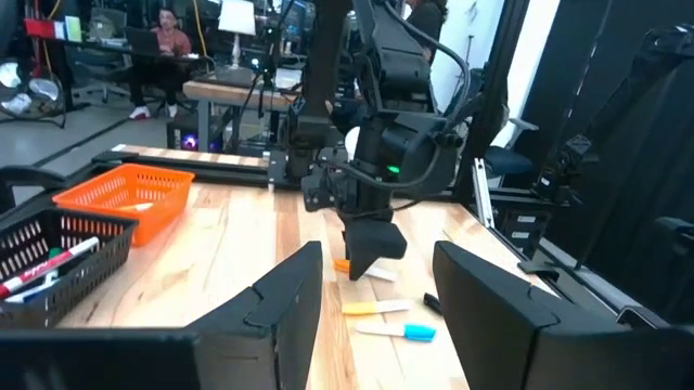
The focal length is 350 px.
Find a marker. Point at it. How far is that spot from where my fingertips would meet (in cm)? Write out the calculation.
Where the fingertips would meet: at (381, 259), depth ≈ 11.0 cm
Marker: at (415, 332), depth ≈ 37.4 cm
Forward = object depth - fingertip depth = 37.4 - 11.0 = 26.4 cm
Right of the fingertips ≈ 6.1 cm
Down from the fingertips ≈ 12.4 cm
Straight-line distance = sqrt(forward^2 + right^2 + down^2) = sqrt(26.4^2 + 6.1^2 + 12.4^2) = 29.8 cm
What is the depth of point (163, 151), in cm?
77.2
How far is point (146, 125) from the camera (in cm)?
365.7
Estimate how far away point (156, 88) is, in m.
3.629
